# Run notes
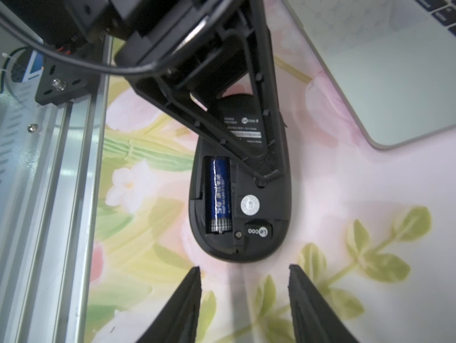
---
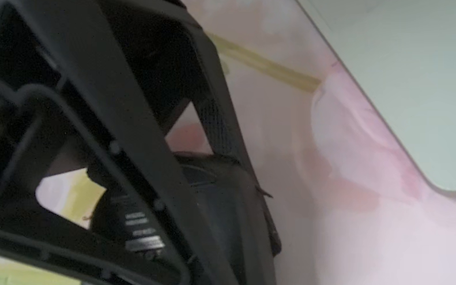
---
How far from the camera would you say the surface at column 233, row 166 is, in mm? 128 millimetres
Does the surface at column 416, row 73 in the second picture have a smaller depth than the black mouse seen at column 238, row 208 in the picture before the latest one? No
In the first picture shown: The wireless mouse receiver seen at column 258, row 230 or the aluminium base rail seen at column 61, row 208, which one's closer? The wireless mouse receiver
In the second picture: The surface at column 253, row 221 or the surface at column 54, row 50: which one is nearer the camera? The surface at column 54, row 50
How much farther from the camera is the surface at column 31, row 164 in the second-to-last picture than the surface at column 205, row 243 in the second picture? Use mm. 108 millimetres
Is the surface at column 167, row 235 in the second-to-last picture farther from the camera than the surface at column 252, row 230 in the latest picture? Yes
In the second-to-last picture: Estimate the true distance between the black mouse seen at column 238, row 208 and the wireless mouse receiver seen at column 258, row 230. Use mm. 16 millimetres
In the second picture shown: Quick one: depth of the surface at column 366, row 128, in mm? 147 millimetres
